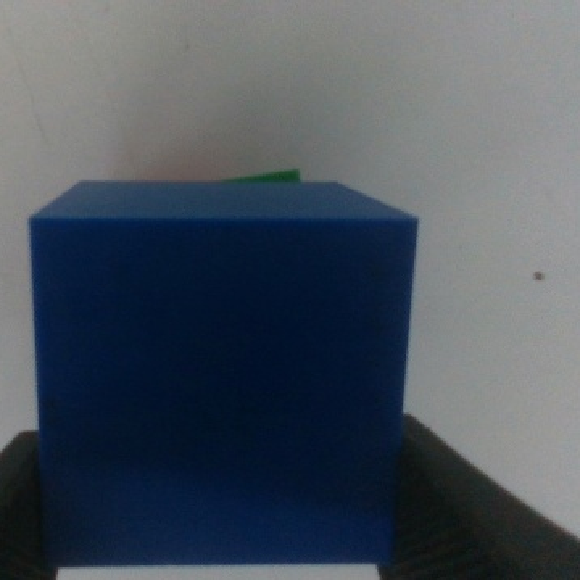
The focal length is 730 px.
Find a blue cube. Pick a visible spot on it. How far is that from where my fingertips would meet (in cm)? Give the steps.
Where the fingertips would meet: pixel (225, 469), depth ≈ 11.9 cm
Blue cube: pixel (221, 289), depth ≈ 10.1 cm
Forward = object depth − fingertip depth = 10.1 − 11.9 = -1.8 cm
Right of the fingertips ≈ -0.1 cm
Down from the fingertips ≈ -2.9 cm
Total distance = √(forward² + right² + down²) = √((-1.8)² + (-0.1)² + (-2.9)²) = 3.4 cm
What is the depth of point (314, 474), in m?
0.105
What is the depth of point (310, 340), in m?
0.102
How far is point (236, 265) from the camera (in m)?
0.100
